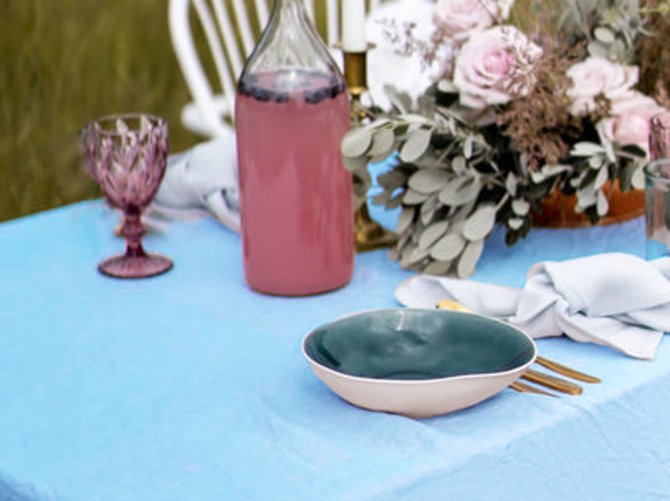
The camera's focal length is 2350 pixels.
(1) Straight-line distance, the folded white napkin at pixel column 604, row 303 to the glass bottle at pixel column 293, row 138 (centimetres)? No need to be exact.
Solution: The distance is about 30 cm.
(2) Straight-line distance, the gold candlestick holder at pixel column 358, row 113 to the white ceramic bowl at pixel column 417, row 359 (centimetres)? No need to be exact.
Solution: The distance is about 32 cm.
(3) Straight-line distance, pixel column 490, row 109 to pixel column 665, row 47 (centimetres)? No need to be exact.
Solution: The distance is about 22 cm.
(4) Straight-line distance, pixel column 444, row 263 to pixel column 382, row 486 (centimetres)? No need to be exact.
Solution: The distance is about 44 cm.
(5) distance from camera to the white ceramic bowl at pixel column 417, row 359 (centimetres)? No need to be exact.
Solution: Around 193 cm.
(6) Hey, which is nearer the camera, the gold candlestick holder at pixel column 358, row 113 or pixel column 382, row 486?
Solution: Pixel column 382, row 486 is nearer.
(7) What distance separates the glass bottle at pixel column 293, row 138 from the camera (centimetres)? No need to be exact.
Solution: Maybe 203 cm.
